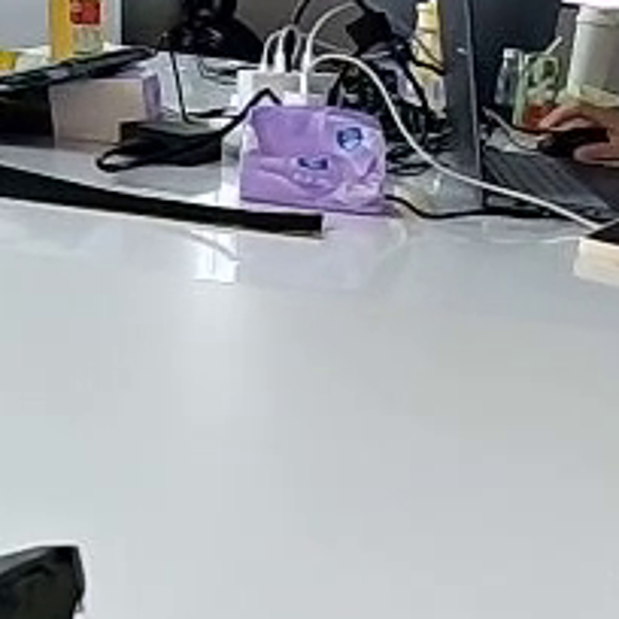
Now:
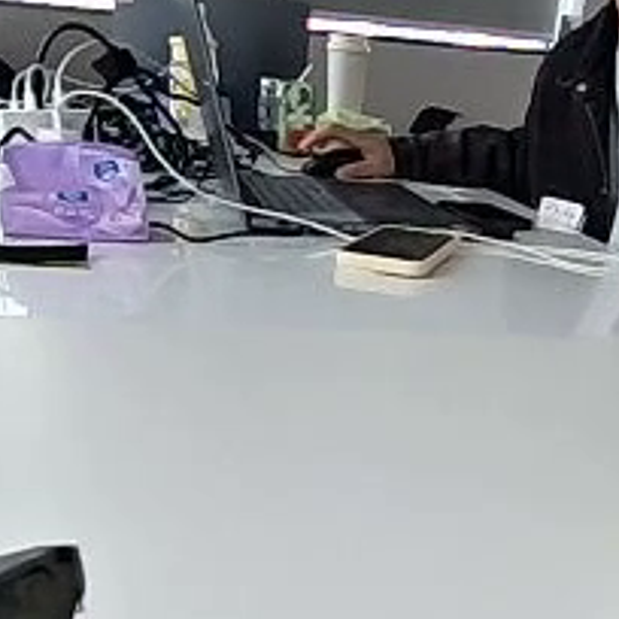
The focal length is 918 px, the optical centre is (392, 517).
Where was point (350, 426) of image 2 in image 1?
[596, 443]
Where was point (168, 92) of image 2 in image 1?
[414, 59]
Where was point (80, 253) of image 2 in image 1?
[314, 222]
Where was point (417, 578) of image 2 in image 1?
out of view
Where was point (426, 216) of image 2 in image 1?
out of view
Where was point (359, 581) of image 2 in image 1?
out of view
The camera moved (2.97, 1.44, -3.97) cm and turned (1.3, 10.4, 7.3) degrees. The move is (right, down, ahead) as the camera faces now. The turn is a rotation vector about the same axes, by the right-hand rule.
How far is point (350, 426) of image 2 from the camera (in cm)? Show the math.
Match in image 1: (596, 443)
Lens distortion: small
Without the rotation = (596, 443) rotated by (-1.3, -10.4, -7.3) degrees = (417, 451)
Disparity in x = 417 - 350 = 67 px
Pixels from centre = 417 - 392 = 25 px
Depth = (focal length · move right - pixels from centre · move ahead) / disparity = (918 · 2.97 - 25 · (-3.97)) / 67 = (2726.46 - (-99.25)) / 67 = 2825.71 / 67 = 42.2 cm
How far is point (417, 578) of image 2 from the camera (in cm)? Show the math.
Match in image 1: out of view, so can't triangulate
Depth ≈ 30.5 cm
